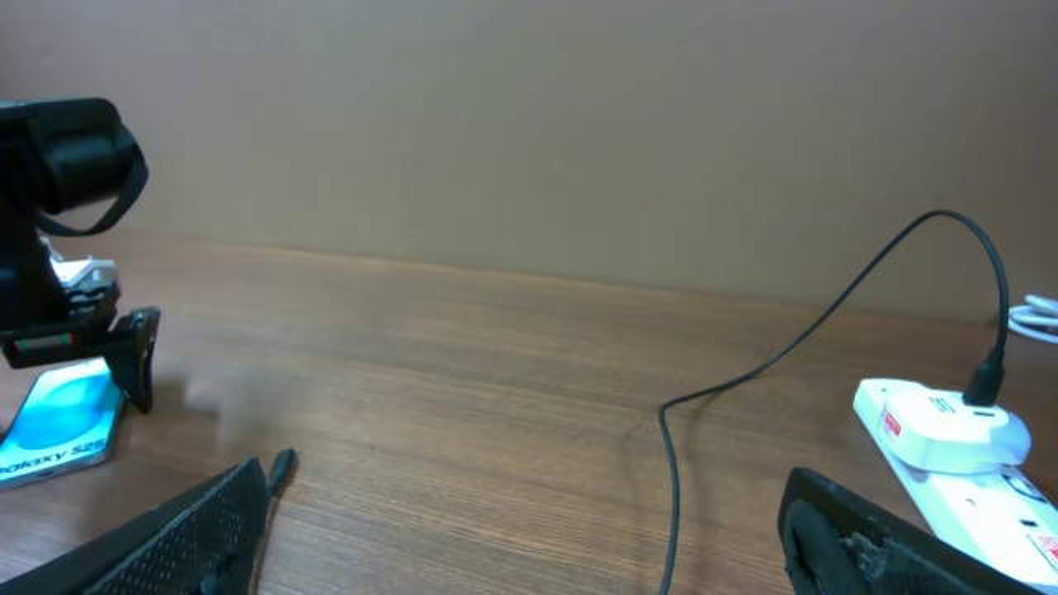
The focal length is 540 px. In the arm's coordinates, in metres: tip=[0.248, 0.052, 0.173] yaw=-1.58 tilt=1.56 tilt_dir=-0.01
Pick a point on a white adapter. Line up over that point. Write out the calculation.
White adapter: at (953, 448)
Where the gripper would land: below the image
Error right in the image ≈ 0.246 m
Error up in the image ≈ 0.170 m
Image right, in the arm's axes = (cos(yaw), sin(yaw)) = (cos(-1.58), sin(-1.58)) = (-0.009, -1.000)
Image up, in the arm's axes = (-sin(yaw), cos(yaw)) = (1.000, -0.009)
Move = error right × image right + error up × image up = 0.246 × (-0.009, -1.000) + 0.170 × (1.000, -0.009) = (0.168, -0.248) m
Goal = tip + move = (0.248, 0.052) + (0.168, -0.248) = (0.416, -0.196) m
Length of the move = √(0.168² + (-0.248)²) = 0.300 m
Lined up before the move (within 0.02 m)? 0.300 ≥ 0.02, so no
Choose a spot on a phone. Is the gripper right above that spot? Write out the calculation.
Phone: at (60, 440)
Where the gripper would land: below the image
Error right in the image ≈ -0.324 m
Error up in the image ≈ 0.219 m
Image right, in the arm's axes = (cos(yaw), sin(yaw)) = (cos(-1.58), sin(-1.58)) = (-0.009, -1.000)
Image up, in the arm's axes = (-sin(yaw), cos(yaw)) = (1.000, -0.009)
Move = error right × image right + error up × image up = -0.324 × (-0.009, -1.000) + 0.219 × (1.000, -0.009) = (0.222, 0.322) m
Goal = tip + move = (0.248, 0.052) + (0.222, 0.322) = (0.470, 0.374) m
Length of the move = √(0.222² + 0.322²) = 0.391 m
Lined up (within 0.02 m)? 0.391 ≥ 0.02, so no
